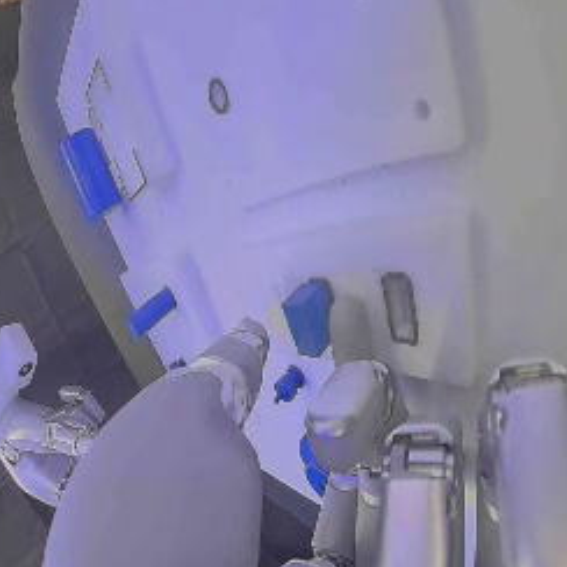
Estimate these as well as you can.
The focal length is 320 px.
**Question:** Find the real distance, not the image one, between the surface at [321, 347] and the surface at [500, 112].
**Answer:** roughly 9.4cm

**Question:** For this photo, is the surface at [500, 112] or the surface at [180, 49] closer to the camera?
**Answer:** the surface at [500, 112]

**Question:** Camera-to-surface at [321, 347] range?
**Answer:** roughly 13.0cm

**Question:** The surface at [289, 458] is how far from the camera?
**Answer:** roughly 27.1cm

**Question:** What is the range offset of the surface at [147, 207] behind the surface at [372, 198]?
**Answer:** roughly 12.7cm

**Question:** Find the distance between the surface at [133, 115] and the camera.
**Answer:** roughly 16.6cm

